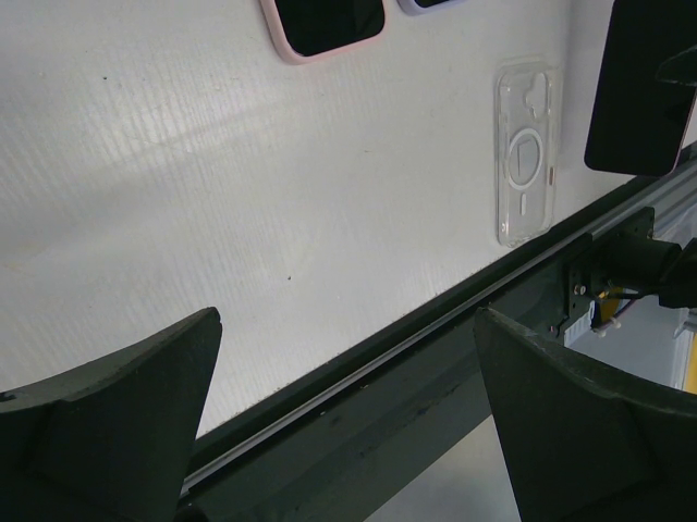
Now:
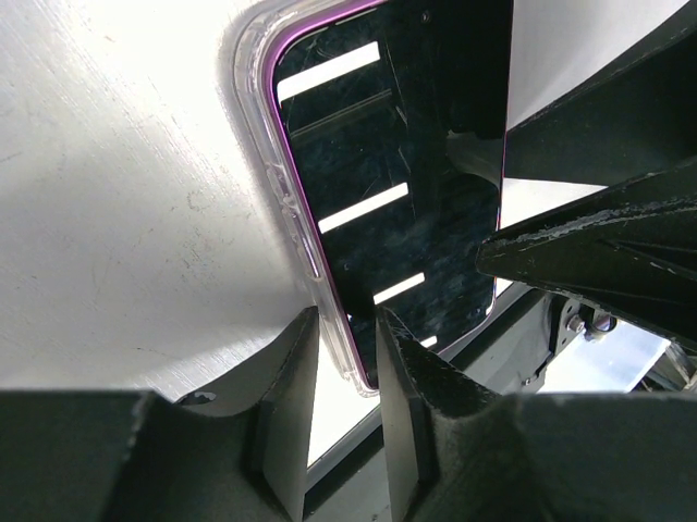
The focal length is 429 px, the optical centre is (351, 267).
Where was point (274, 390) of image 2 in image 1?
on the gripper
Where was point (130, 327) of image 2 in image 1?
[406, 151]
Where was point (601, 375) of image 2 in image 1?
hidden
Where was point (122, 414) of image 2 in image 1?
on the gripper
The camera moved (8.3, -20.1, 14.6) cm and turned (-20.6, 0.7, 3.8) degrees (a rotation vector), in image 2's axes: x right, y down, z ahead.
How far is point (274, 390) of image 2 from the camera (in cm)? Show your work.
Same point in image 1: it moves with the camera, so can't triangulate
Depth ~ 7.8 cm
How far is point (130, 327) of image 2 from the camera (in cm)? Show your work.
Same point in image 1: (406, 151)
Lens distortion: small
With the camera's turn undone = (406, 151) rotated by (20.6, -0.7, -3.8) degrees = (396, -45)
Parallax in y = -45 - 327 = -372 px
Pixels from centre = -45 - 267 = -312 px
Depth = (focal length * move down - pixels from centre * move ahead) / parallax = (429 * (-20.1) - (-312) * 14.6) / (-372) = (-8622.9 - (-4555.2)) / (-372) = -4067.7 / (-372) = 10.9 cm
